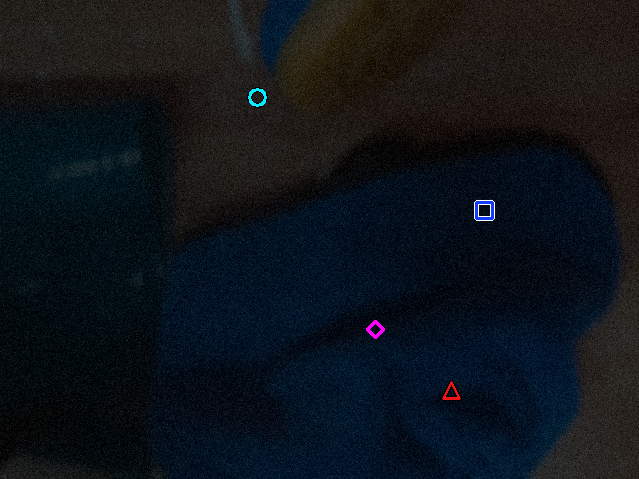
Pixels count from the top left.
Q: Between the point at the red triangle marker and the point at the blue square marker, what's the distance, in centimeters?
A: 7.1 centimeters
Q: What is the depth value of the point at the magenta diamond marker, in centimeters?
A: 17.3 centimeters
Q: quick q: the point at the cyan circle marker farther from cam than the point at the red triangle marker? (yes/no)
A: Yes
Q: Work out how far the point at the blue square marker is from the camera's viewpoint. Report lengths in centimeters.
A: 18.5 centimeters
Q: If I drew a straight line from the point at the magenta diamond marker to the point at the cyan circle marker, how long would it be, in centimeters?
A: 12.1 centimeters
